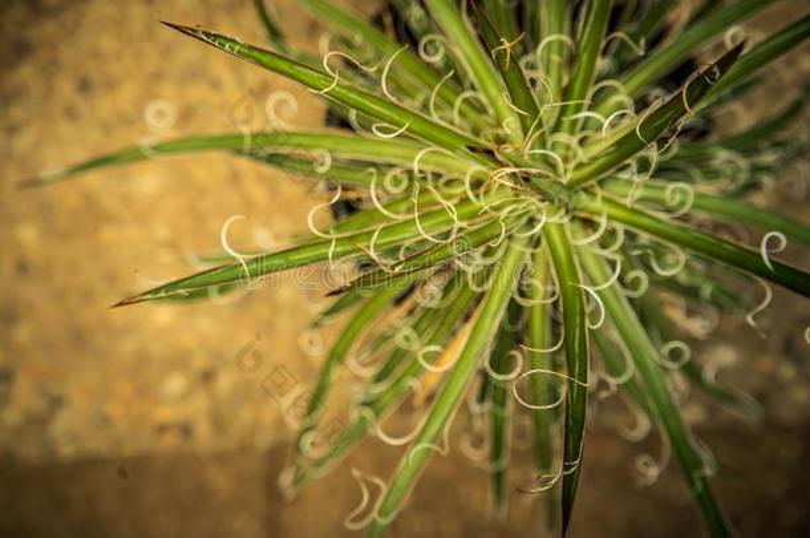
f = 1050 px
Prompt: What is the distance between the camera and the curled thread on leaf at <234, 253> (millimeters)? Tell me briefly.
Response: 221 mm from the camera.

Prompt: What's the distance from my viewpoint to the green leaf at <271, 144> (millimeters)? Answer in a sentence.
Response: That's 255 mm.

